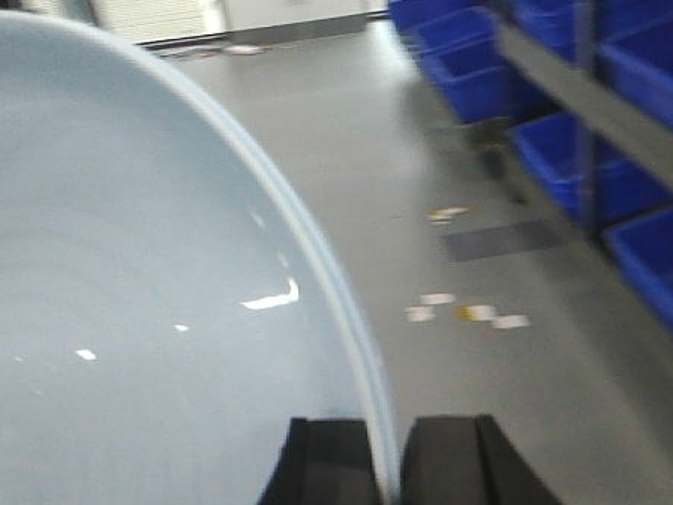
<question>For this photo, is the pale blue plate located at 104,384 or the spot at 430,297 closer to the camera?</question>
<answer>the pale blue plate located at 104,384</answer>
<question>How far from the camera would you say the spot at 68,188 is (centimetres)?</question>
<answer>16.6 cm</answer>
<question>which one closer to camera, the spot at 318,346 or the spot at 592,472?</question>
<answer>the spot at 318,346</answer>
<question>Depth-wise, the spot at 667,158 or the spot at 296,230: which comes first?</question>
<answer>the spot at 296,230</answer>
